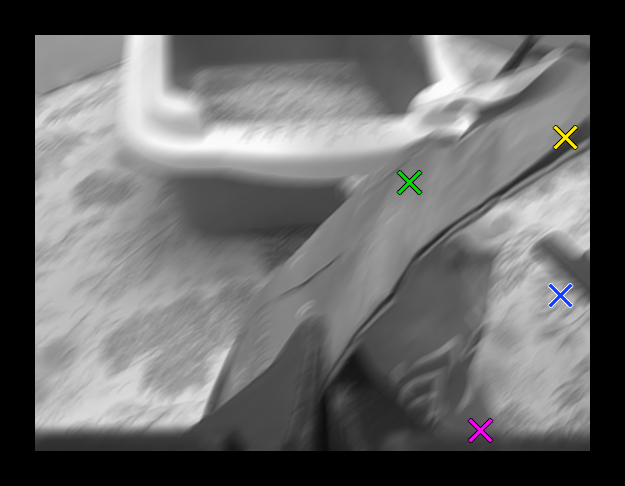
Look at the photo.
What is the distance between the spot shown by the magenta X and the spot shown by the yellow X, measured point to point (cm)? ~15.1 cm
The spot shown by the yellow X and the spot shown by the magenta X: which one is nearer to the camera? the spot shown by the yellow X
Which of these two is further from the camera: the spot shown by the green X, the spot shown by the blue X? the spot shown by the blue X
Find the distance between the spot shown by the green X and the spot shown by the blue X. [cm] ~37.7 cm
